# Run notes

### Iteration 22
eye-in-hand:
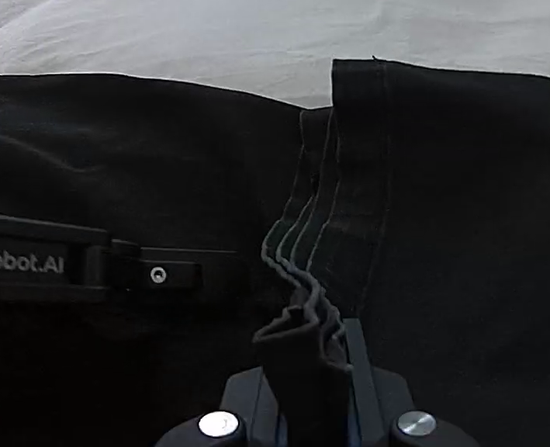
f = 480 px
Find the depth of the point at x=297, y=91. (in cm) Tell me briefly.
The depth is 27.5 cm.
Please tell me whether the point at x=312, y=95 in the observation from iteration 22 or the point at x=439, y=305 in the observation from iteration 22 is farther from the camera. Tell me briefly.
Probably the point at x=312, y=95 in the observation from iteration 22.
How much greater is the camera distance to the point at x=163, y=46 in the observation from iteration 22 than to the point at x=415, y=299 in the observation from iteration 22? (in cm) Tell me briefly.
By about 15.9 cm.

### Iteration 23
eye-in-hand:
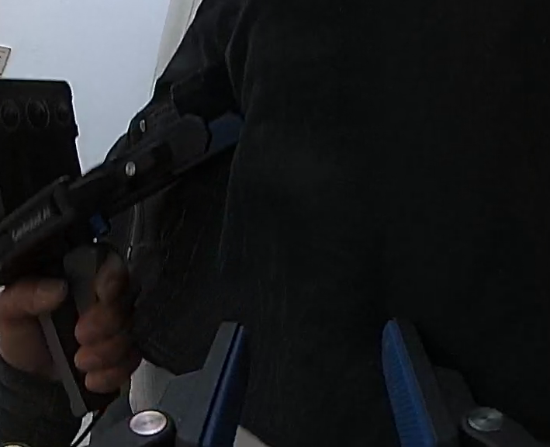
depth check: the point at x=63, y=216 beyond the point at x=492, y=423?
Yes
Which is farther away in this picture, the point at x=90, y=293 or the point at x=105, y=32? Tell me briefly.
The point at x=105, y=32 is more distant.
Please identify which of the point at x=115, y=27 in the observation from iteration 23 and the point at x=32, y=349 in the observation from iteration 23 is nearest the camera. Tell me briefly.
The point at x=32, y=349 in the observation from iteration 23 is in front.
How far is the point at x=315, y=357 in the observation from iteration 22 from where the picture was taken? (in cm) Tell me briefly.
Approximately 8.1 cm.
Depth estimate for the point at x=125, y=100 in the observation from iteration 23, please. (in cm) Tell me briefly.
Around 140.4 cm.
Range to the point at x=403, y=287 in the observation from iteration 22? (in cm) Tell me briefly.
16.3 cm.
